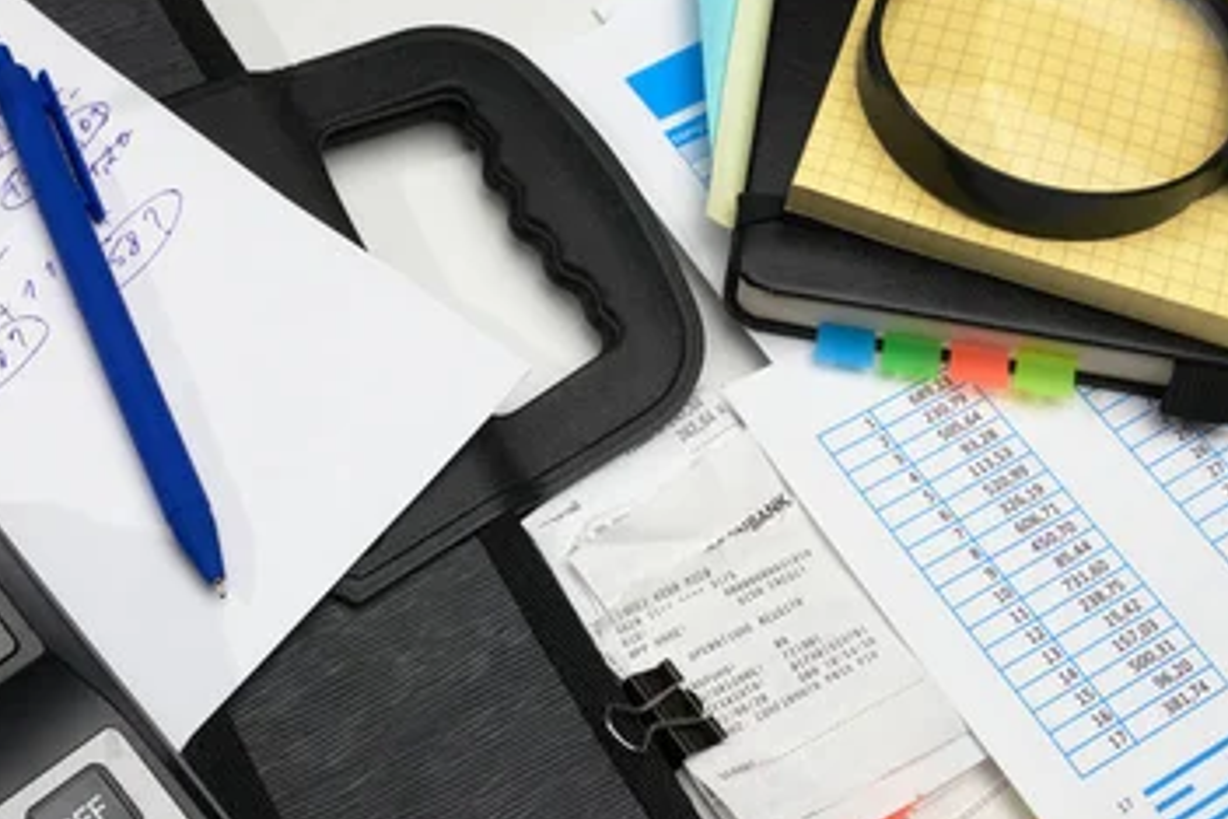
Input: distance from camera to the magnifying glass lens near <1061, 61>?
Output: 0.554 m.
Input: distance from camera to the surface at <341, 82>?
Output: 0.574 m.
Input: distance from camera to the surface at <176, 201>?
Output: 0.559 m.
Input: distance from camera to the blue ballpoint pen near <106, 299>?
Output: 0.538 m.
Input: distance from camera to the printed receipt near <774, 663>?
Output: 0.532 m.
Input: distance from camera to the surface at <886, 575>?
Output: 0.543 m.
